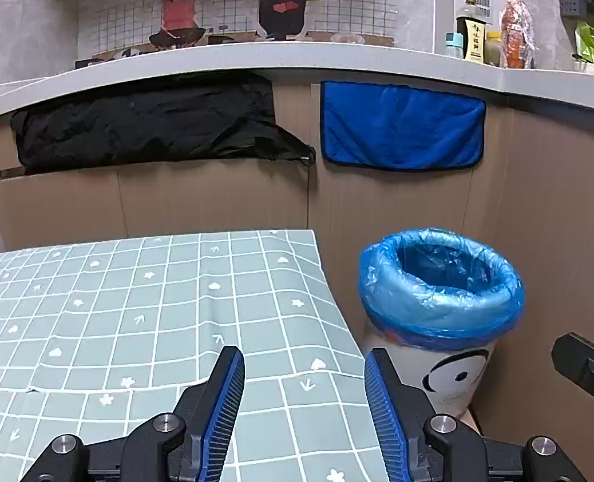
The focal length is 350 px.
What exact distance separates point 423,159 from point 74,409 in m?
0.718

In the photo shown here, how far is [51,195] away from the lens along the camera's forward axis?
75.4 centimetres

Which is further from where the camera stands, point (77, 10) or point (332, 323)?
point (77, 10)

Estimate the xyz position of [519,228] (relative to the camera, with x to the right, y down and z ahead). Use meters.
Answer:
(0.435, -0.031, 0.592)

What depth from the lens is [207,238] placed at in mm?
553

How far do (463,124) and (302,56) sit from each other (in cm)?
35.3

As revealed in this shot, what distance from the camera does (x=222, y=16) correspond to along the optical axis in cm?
105.4

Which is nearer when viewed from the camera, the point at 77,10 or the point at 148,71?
the point at 148,71

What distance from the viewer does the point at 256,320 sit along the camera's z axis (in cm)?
38.4

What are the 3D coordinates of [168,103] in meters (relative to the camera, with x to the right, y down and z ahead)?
(-0.264, -0.287, 0.656)

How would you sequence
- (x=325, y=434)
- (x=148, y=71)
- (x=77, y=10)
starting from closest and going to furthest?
(x=325, y=434), (x=148, y=71), (x=77, y=10)

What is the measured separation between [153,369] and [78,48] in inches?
55.99

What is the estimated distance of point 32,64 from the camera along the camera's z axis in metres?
0.845

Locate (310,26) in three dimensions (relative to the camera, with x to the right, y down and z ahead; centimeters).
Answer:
(4.4, -75.3, 106.6)

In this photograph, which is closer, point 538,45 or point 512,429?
point 512,429

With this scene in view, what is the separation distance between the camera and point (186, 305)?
0.406 meters

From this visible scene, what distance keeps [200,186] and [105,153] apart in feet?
0.780

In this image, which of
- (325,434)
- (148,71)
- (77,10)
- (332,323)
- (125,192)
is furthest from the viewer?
(77,10)

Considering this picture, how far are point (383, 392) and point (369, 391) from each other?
1.9 centimetres

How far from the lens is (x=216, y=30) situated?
1079mm

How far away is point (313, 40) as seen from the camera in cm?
109.0

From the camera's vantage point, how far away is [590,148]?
1.227ft

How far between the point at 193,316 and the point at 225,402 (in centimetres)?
31.5
